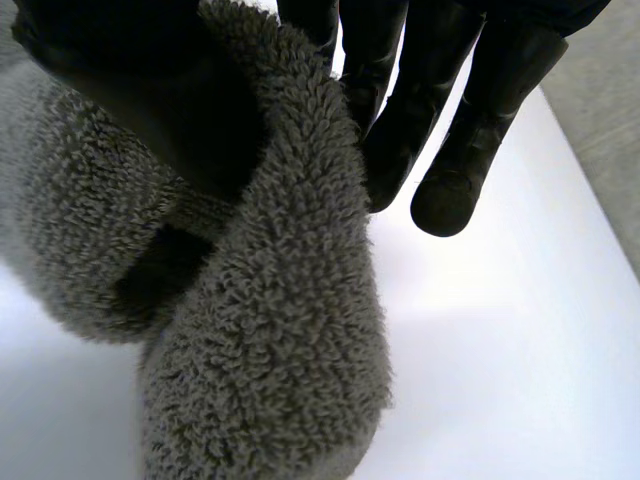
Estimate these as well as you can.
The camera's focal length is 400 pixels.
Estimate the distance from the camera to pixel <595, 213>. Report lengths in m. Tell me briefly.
Pixel <595, 213> has a depth from the camera of 0.548 meters.
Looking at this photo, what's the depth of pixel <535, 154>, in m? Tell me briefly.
Pixel <535, 154> lies at roughly 0.535 meters from the camera.
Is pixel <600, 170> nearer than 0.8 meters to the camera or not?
Yes
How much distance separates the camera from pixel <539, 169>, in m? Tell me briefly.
Measured from the camera, pixel <539, 169> is 0.525 meters away.
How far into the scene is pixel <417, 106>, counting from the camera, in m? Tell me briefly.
The scene depth at pixel <417, 106> is 0.129 meters.
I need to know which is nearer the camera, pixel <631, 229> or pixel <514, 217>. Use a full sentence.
The nearer to the camera, of pixel <631, 229> and pixel <514, 217>, is pixel <514, 217>.
